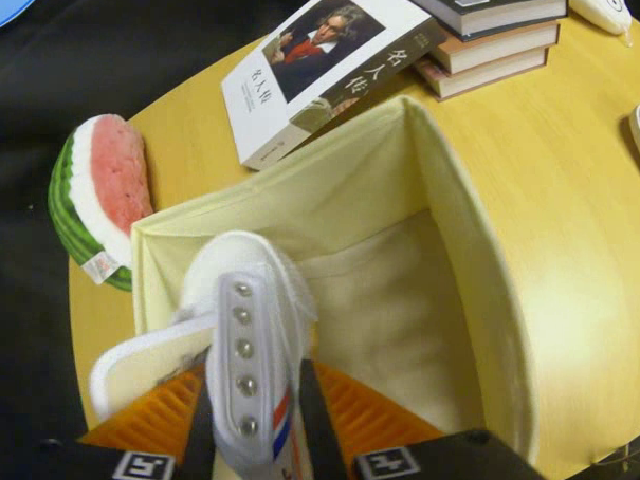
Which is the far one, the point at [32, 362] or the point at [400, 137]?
point at [32, 362]

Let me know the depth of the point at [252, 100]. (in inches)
14.7

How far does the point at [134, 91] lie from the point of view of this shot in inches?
21.4

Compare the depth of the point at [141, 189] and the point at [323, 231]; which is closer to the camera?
point at [323, 231]

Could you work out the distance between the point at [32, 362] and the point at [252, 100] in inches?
34.1

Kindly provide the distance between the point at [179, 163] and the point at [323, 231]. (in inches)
11.8

